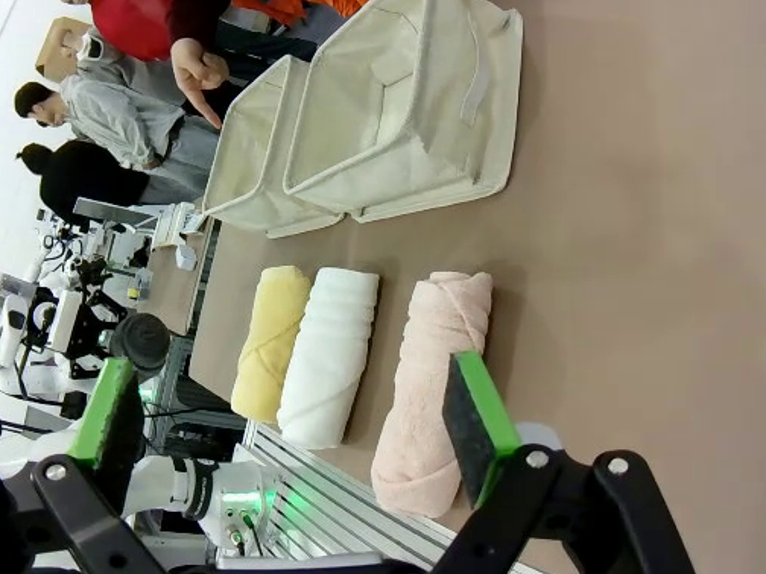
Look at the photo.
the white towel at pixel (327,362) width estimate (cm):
8.5
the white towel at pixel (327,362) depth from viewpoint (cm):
60.1
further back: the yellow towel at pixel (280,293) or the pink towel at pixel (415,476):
yellow towel
